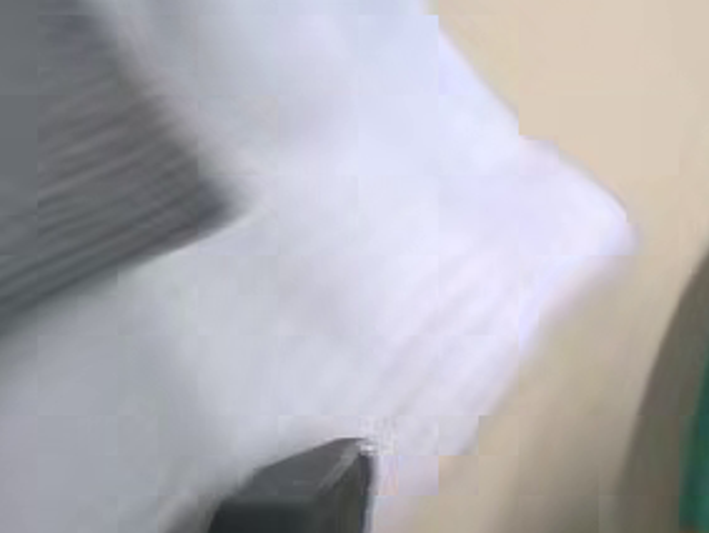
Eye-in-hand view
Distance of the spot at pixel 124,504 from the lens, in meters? Around 0.09 meters
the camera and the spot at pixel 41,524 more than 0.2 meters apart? No
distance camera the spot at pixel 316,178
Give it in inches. Around 5 inches
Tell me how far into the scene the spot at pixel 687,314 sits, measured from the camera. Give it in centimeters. Around 14 centimeters
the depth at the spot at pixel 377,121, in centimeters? Around 14 centimeters
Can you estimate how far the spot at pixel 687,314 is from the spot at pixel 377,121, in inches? Around 2 inches
